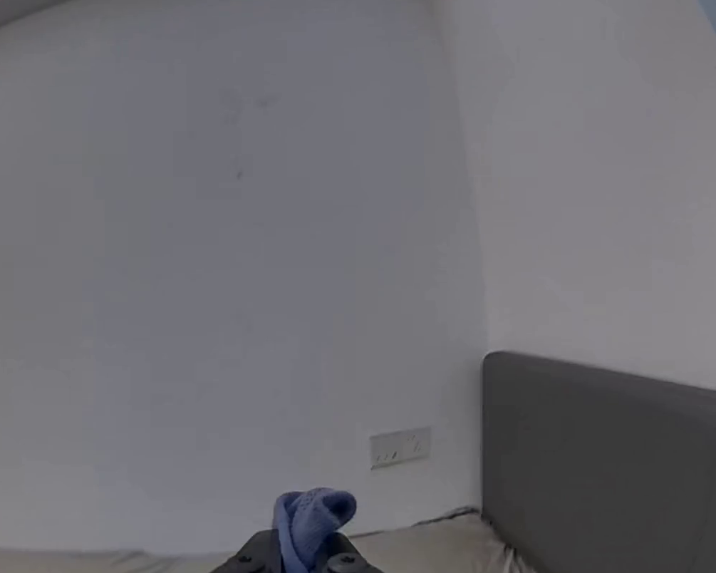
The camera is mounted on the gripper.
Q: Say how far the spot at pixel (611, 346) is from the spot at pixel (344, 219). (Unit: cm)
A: 71.2 cm
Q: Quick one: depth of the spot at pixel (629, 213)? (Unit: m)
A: 0.627 m
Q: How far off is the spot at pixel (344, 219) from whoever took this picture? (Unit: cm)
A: 108.0 cm
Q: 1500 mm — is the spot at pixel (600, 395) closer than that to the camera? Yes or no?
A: yes
